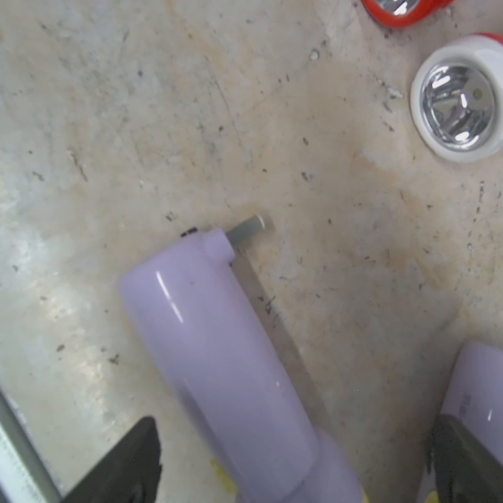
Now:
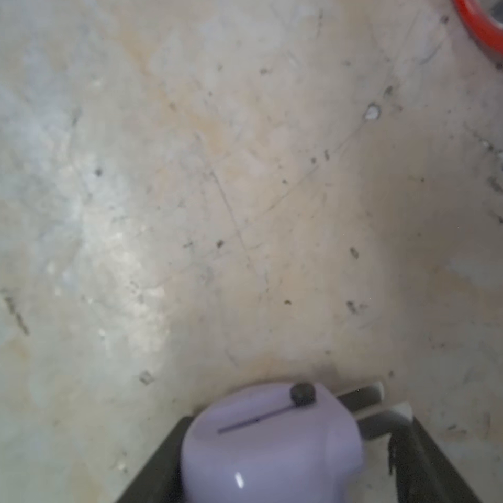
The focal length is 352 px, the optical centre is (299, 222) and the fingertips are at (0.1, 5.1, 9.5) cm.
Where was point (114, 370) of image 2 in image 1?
[148, 209]
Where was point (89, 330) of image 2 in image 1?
[132, 180]
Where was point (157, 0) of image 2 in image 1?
out of view
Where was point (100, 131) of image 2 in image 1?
[141, 46]
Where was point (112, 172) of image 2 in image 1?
[149, 74]
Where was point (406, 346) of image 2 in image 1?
[338, 204]
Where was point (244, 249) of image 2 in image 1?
[236, 133]
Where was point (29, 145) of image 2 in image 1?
[92, 50]
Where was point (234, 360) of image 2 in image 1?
[230, 207]
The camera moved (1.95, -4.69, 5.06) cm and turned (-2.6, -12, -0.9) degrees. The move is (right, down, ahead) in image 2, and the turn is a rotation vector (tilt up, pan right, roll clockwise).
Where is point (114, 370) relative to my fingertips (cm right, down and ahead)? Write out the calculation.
Match in image 1: (148, 209)
Lens distortion: small
Corrected for the turn = (148, 209) rotated by (2.6, 12, 0.9) degrees = (229, 193)
Shift in y = 193 - 370 = -177 px
Pixels from centre = 193 - 222 = -29 px
Depth = (focal length * move down - pixels from centre * move ahead) / shift = (352 * (-4.69) - (-29) * 5.06) / (-177) = (-1650.88 - (-146.74)) / (-177) = -1504.14 / (-177) = 8.5 cm
Right of the camera: about -4.5 cm
Down from the camera: about 3.3 cm
From the fingertips = (right, down, depth) - fingertips = (-4.5, 3.3, 8.5) - (0.1, 5.1, 9.5) = (-4.6, -1.8, -1.0) cm
Between the fingers? no
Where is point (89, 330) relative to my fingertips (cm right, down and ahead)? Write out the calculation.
Match in image 1: (132, 180)
Lens distortion: small
Corrected for the turn = (132, 180) rotated by (2.6, 12, 0.9) degrees = (215, 165)
Shift in y = 165 - 330 = -165 px
Pixels from centre = 165 - 222 = -57 px
Depth = (focal length * move down - pixels from centre * move ahead) / shift = (352 * (-4.69) - (-57) * 5.06) / (-165) = (-1650.88 - (-288.42)) / (-165) = -1362.46 / (-165) = 8.3 cm
Right of the camera: about -4.9 cm
Down from the camera: about 2.3 cm
From the fingertips = (right, down, depth) - fingertips = (-4.9, 2.3, 8.3) - (0.1, 5.1, 9.5) = (-5.0, -2.8, -1.2) cm
Between the fingers? no
